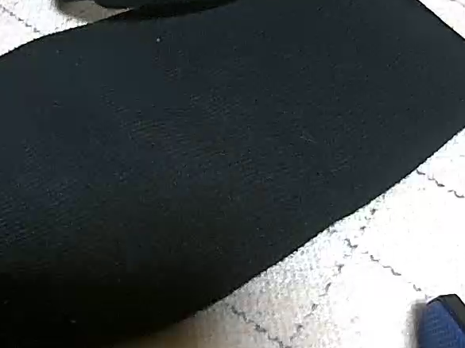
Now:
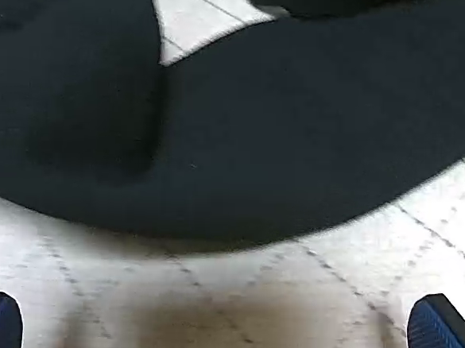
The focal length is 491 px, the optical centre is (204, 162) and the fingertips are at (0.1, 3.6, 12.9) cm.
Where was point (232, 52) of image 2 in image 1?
[16, 74]
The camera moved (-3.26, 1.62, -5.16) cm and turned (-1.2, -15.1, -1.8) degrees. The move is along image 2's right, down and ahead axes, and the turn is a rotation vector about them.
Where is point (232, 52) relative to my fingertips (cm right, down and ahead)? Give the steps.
Match in image 1: (16, 74)
Lens distortion: too large to triangulate
Depth ≈ 20.8 cm
Right of the camera = (x − centre x) × depth ÷ focal length = (232 − 204) × 20.8 ÷ 491 = 1.2 cm
Down from the camera = (y − centre y) × depth ÷ focal length = (52 − 162) × 20.8 ÷ 491 = -4.7 cm
Offset = (right, down, depth) − fingertips = (1.2, -4.7, 20.8) − (0.1, 3.6, 12.9) = (1.1, -8.3, 7.9) cm
Would the fingertips close on that exact spot? no
